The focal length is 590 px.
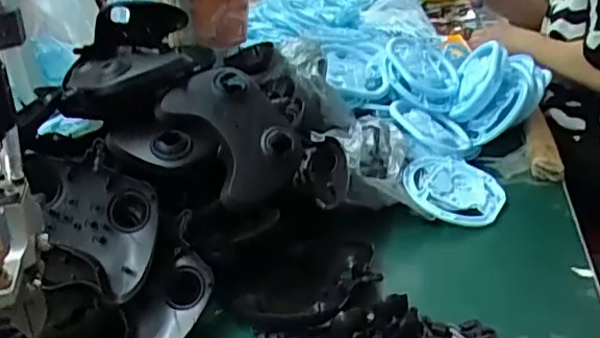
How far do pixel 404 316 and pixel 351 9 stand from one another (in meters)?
1.157

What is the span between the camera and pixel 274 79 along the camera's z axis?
59.5cm

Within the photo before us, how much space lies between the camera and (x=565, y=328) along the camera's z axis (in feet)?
1.375

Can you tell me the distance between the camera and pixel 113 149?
488 mm

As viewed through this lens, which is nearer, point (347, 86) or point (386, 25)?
point (347, 86)

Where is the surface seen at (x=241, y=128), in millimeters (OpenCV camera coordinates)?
(-49, -34, 491)

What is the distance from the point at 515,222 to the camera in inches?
23.14

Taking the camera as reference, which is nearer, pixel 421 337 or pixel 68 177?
pixel 421 337

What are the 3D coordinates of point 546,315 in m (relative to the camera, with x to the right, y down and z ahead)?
(0.184, 0.109, 0.438)

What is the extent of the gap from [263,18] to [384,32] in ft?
0.934

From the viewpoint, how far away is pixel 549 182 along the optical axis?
0.653 meters

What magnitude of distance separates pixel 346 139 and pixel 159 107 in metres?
0.204

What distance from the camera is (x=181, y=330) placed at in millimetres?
430

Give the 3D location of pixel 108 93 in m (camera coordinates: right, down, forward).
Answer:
(-0.156, -0.062, 0.479)

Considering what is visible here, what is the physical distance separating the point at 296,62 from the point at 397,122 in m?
0.145

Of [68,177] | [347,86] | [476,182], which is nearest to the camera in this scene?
[68,177]

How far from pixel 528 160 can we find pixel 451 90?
0.472 feet

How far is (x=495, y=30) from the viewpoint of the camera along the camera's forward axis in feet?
3.484

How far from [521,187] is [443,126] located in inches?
4.69

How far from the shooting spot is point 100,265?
429mm

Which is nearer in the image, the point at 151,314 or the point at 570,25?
the point at 151,314

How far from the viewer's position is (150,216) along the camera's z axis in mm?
435

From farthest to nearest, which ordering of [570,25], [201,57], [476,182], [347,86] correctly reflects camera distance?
[570,25]
[347,86]
[476,182]
[201,57]
